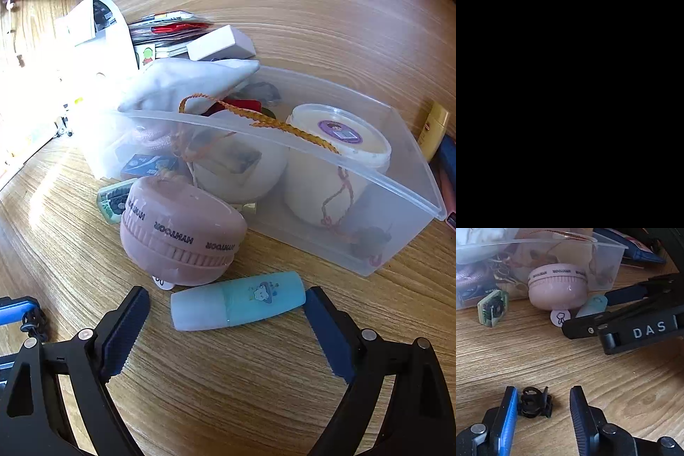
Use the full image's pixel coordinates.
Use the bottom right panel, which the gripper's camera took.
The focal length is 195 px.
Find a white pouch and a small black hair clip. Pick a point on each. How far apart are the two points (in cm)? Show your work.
White pouch: at (482, 237), depth ~ 17.1 cm
Small black hair clip: at (535, 403), depth ~ 11.9 cm
Offset across the image ~ 15.8 cm
Depth offset = 17.1 - 11.9 = 5.2 cm
Total distance = sqrt(offset across the image**2 + depth offset**2) = sqrt(15.8**2 + 5.2**2) = 16.6 cm
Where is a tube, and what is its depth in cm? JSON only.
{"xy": [592, 304], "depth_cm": 21.3}
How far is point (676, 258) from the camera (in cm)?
9.8
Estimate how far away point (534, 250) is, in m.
0.191
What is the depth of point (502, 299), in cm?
19.7
